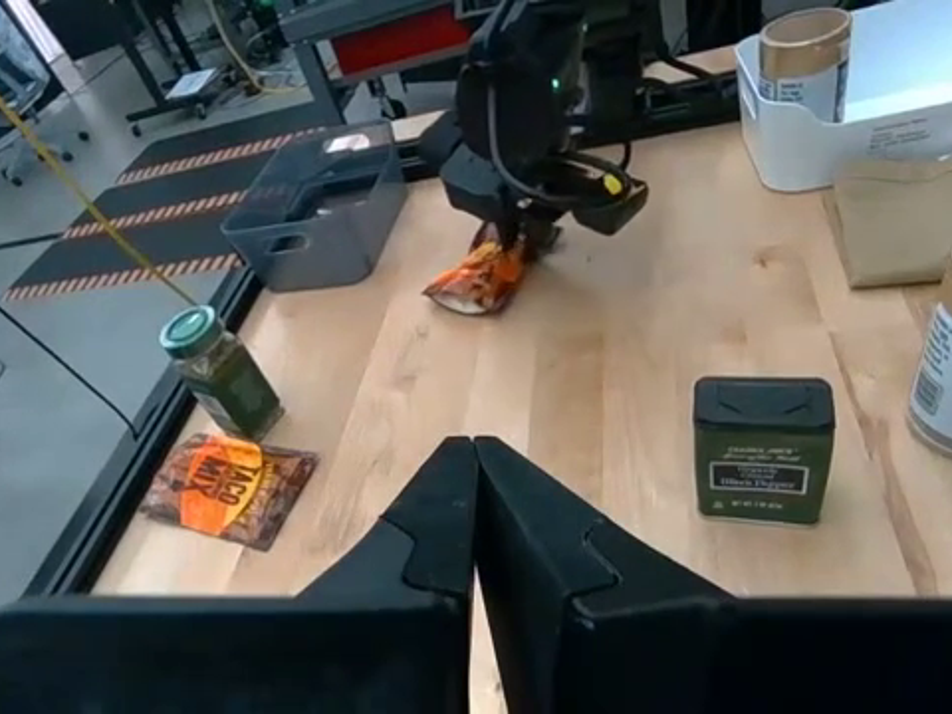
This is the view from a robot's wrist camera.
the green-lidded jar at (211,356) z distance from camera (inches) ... 18.1
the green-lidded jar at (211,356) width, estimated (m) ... 0.051
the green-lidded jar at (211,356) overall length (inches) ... 4.4
